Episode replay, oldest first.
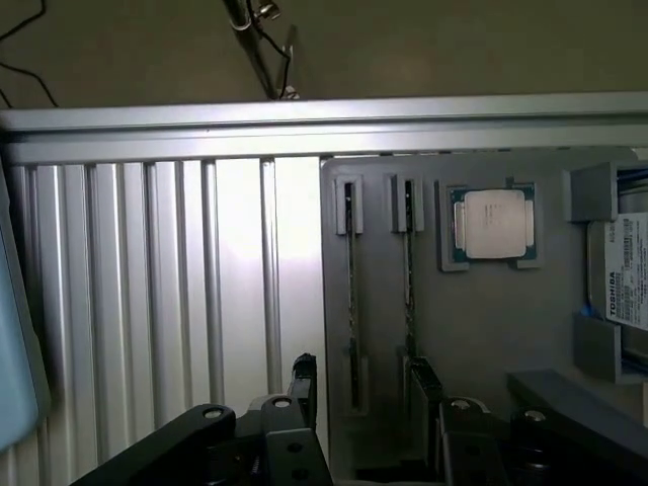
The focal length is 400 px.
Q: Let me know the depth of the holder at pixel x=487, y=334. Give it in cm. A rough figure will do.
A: 26cm
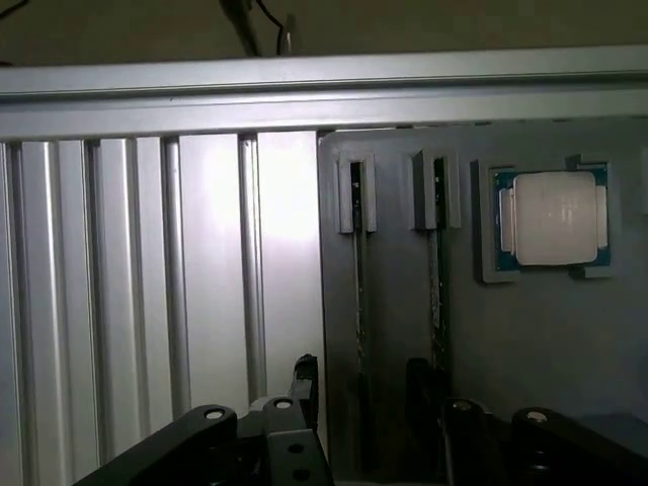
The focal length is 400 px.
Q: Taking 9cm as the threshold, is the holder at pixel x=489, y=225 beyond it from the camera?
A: Yes
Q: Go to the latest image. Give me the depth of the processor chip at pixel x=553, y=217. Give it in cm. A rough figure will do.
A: 18cm
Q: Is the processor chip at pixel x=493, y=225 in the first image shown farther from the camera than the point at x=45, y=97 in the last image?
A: Yes
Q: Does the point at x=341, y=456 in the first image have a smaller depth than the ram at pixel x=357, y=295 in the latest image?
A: No
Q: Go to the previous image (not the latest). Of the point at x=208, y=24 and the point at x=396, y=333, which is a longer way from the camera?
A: The point at x=208, y=24
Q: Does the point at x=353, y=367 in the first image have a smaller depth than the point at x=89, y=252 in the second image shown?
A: No
